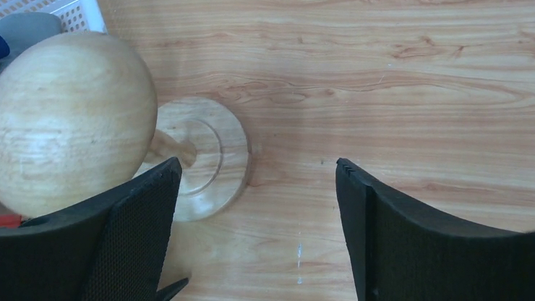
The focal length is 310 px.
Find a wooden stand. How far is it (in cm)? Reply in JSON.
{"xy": [200, 136], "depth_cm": 37.7}
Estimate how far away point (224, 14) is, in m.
0.445
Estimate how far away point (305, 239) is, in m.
0.354
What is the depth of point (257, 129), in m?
0.395
